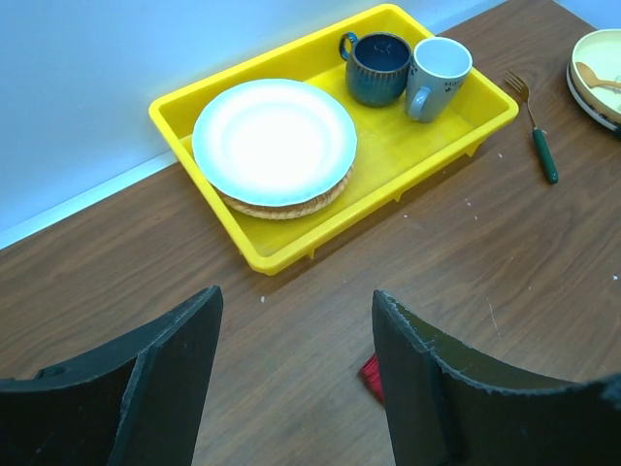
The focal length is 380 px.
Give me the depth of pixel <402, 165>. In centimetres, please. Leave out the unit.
47.4
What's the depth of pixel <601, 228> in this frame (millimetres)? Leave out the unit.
453
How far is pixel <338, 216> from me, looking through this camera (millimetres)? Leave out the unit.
369
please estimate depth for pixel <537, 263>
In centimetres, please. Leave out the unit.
42.7
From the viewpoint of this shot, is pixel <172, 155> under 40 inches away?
Yes
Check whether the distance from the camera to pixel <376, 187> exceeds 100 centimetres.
No
